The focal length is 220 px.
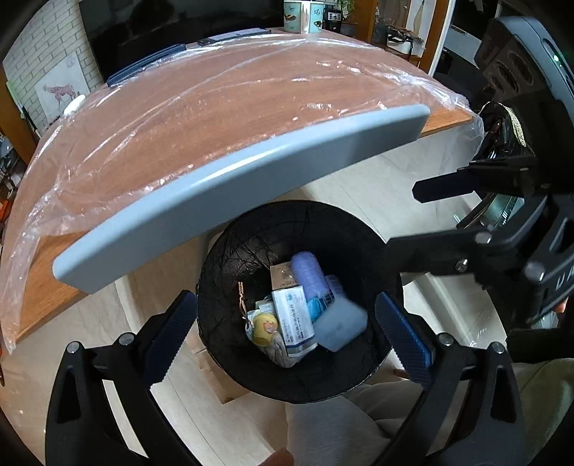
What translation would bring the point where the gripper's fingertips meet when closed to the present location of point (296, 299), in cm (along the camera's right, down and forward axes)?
(1.7, 6.1, 18.4)

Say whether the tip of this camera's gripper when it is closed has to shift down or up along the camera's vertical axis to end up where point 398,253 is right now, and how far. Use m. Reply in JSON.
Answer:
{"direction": "up", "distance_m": 0.026}

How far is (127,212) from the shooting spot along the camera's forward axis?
87mm

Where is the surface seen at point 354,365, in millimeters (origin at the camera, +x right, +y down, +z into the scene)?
(82, 154, 218)

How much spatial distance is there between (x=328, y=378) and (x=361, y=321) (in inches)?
3.95

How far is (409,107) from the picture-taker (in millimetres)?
133

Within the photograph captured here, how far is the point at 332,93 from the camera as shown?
16.8 cm

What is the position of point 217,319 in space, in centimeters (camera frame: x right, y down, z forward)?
(-8.2, 10.4, 24.6)

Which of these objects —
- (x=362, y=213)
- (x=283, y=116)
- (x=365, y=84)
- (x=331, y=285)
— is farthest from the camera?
(x=362, y=213)

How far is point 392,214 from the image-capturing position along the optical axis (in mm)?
1062

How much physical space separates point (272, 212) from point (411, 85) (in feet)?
0.836

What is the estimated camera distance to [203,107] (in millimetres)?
159

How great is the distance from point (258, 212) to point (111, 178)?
0.572ft

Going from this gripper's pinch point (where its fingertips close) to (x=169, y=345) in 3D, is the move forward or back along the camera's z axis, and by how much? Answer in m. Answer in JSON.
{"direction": "back", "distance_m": 0.053}

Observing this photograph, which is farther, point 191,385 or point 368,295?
point 191,385

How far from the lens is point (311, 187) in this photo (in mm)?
1128

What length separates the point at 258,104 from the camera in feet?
0.514

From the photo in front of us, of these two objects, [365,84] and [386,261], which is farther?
[365,84]

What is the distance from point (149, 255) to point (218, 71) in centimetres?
22.6

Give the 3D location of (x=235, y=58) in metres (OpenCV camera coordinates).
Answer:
(-0.066, -0.238, 0.223)

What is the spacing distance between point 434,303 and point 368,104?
104.3 centimetres

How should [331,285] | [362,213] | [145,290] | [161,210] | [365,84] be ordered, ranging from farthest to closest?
[362,213], [145,290], [331,285], [365,84], [161,210]

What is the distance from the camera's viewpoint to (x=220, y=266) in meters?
0.265

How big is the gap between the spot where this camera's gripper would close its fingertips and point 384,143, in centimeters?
12.8

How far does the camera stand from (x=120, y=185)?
0.120m

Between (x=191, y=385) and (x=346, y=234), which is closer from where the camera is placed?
(x=346, y=234)

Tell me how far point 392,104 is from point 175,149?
0.195 metres
